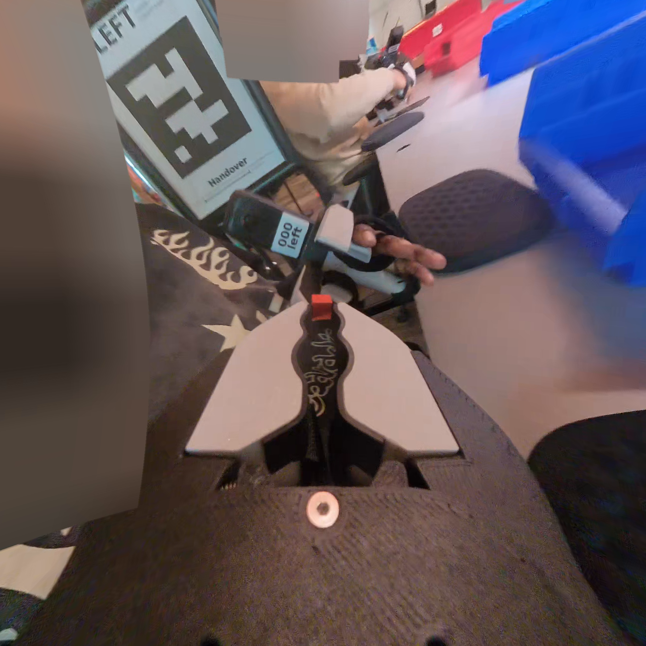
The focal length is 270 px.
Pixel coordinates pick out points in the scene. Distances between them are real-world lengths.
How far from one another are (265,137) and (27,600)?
566mm

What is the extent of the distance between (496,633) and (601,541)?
0.114 metres

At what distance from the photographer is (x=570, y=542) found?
0.107 meters

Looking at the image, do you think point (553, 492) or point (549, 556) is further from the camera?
point (553, 492)

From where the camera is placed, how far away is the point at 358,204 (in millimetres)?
1015

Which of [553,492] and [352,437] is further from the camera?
[553,492]

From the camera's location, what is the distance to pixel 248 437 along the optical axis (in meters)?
0.066

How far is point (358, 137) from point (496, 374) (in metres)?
1.002

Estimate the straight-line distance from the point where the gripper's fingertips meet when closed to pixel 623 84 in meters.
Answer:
0.346

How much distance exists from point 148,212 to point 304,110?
0.713 m

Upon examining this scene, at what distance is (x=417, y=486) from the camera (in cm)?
6.1

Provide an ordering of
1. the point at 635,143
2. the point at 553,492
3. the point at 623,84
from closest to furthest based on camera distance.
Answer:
the point at 553,492 < the point at 623,84 < the point at 635,143

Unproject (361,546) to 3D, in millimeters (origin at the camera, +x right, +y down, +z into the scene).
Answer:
(6, 37, 45)

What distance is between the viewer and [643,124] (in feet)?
0.829

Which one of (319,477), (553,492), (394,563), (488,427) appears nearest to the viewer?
(394,563)

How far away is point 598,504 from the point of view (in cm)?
11.0

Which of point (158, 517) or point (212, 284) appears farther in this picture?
point (212, 284)

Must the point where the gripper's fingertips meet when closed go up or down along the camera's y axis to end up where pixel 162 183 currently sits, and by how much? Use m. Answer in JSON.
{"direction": "up", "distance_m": 0.238}

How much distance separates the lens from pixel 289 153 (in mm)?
487

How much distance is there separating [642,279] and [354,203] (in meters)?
0.960

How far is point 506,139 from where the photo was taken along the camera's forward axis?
0.414 meters

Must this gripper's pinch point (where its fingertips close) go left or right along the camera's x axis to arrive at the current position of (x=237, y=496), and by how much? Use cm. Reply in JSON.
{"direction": "left", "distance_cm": 1.6}

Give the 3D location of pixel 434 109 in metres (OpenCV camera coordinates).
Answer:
(0.316, -0.607, 0.770)

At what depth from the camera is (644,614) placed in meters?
0.089

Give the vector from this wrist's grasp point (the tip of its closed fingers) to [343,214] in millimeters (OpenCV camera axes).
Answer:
(13, -60, 25)

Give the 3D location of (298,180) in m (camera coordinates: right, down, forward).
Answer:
(-0.306, -1.781, 3.396)

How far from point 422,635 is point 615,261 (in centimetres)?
21.8
